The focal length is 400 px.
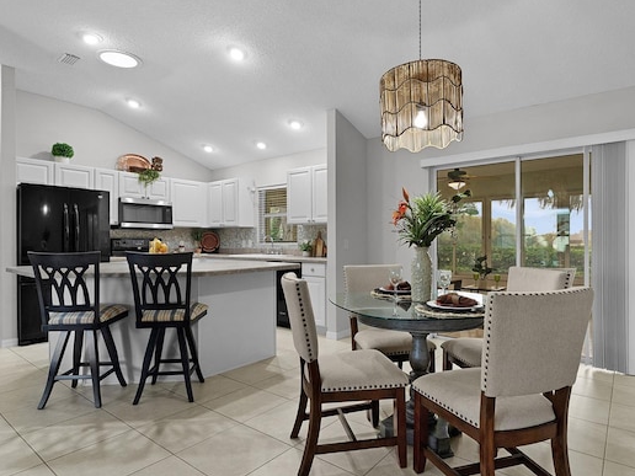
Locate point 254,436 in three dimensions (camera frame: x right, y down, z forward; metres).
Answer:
(-0.37, 1.16, 2.32)

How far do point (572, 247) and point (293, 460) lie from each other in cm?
314

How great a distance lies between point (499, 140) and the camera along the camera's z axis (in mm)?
3992

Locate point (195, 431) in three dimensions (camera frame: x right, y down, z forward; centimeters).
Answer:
(-73, 115, 239)

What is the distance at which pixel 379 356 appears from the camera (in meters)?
2.16

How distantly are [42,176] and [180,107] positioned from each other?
1.79m

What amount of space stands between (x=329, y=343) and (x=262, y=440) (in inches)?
84.3

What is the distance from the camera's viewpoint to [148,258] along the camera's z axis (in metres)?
2.72

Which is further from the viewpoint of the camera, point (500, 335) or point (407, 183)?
point (407, 183)

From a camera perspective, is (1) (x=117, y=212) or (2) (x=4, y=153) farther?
(1) (x=117, y=212)

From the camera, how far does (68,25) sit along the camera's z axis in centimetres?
368

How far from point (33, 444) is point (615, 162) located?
4.58 m

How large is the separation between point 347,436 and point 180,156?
5655 mm

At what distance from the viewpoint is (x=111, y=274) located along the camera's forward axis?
115 inches

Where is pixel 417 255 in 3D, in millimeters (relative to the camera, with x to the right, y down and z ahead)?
(597, 103, 2350)

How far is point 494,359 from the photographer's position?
143cm

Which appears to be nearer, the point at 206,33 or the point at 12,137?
the point at 206,33

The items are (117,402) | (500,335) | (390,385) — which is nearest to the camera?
(500,335)

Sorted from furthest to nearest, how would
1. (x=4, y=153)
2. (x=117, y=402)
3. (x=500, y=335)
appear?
(x=4, y=153), (x=117, y=402), (x=500, y=335)

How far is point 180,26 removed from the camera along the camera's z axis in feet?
11.6

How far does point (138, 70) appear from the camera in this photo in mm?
4457

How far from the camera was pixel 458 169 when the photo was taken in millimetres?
4357

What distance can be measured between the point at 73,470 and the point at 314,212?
12.5ft
